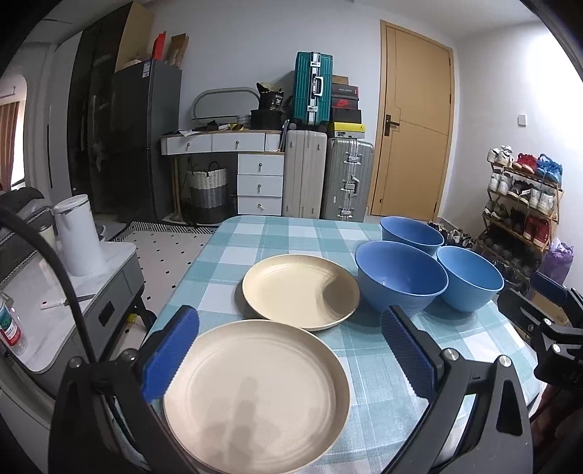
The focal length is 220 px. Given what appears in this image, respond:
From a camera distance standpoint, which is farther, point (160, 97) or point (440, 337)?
point (160, 97)

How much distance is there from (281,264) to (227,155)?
181.0 centimetres

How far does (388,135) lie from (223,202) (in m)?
1.682

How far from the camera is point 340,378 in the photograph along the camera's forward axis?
214 millimetres

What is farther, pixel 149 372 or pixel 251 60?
pixel 251 60

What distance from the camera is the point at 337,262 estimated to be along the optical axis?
0.496 metres

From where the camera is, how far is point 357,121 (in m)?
1.518

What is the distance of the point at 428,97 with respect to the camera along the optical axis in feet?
5.376

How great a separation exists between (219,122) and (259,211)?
0.933 m

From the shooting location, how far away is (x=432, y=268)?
1.144 ft

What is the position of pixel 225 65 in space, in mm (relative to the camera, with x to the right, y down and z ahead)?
(-597, -1638, 1537)

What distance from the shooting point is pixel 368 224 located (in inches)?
28.66

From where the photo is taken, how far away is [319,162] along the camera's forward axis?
5.038ft

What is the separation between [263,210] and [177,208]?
782mm

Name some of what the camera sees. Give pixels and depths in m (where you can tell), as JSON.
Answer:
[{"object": "door", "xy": [411, 127], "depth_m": 1.810}, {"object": "checked table", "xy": [291, 233], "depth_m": 0.616}, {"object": "low grey cabinet", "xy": [116, 298], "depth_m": 0.513}, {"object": "single cream plate", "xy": [300, 291], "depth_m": 0.392}, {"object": "shoe rack", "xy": [521, 204]}, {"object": "white kettle", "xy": [78, 237]}]

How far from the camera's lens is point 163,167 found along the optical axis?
1.672 meters

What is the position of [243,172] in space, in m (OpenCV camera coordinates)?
(-0.345, -0.518, 1.587)

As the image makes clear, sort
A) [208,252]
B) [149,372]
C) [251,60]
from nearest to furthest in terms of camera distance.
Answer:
[149,372] → [208,252] → [251,60]
